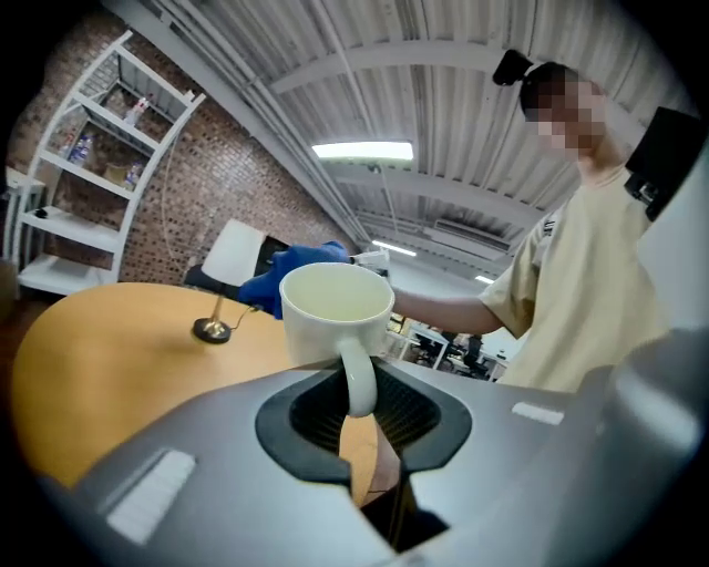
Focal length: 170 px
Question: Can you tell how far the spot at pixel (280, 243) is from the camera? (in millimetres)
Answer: I'd say 1097 millimetres.

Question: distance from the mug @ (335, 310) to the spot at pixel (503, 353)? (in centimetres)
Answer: Straight line: 585.8 centimetres.

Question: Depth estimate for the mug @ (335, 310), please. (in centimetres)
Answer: Depth: 14.2 centimetres.

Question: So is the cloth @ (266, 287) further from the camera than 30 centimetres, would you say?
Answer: No

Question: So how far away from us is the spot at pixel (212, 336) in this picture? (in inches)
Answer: Maybe 15.9 inches.

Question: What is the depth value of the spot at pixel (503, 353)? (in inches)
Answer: About 142.6 inches.

